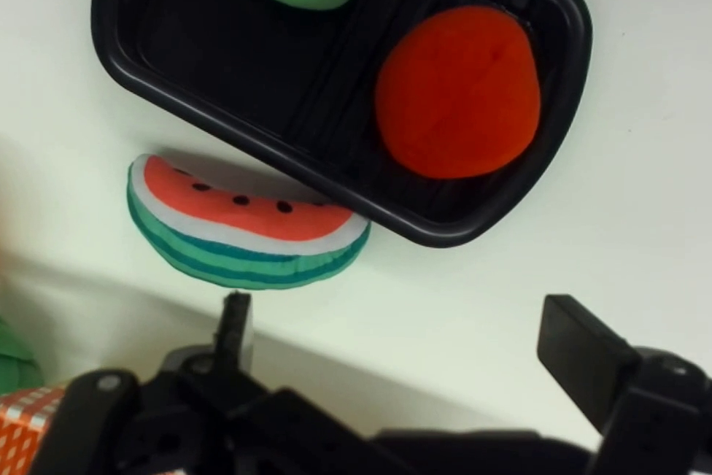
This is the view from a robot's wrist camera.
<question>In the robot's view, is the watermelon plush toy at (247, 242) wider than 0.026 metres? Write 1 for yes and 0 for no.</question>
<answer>1</answer>
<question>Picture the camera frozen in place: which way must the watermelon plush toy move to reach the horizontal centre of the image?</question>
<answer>right</answer>
